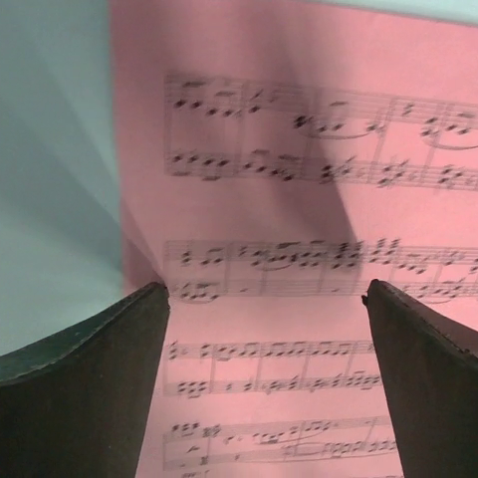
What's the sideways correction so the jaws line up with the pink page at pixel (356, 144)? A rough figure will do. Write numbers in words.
three centimetres right
